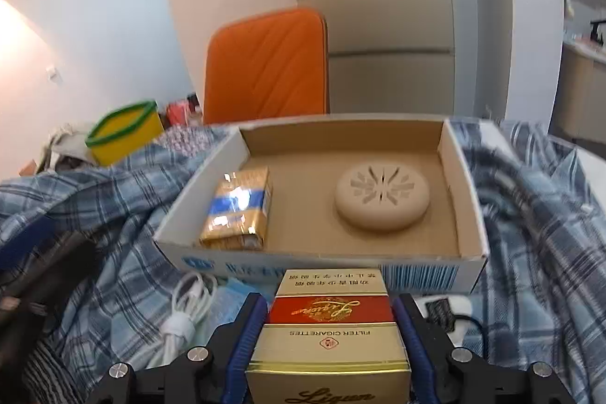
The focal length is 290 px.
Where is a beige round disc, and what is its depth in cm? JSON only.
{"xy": [382, 195], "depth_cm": 23.2}
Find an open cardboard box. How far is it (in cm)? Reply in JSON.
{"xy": [469, 209], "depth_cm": 18.2}
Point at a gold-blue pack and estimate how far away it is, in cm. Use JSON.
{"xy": [237, 209], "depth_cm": 23.9}
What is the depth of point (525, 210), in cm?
18.9
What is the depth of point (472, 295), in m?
0.172
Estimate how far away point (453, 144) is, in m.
0.234
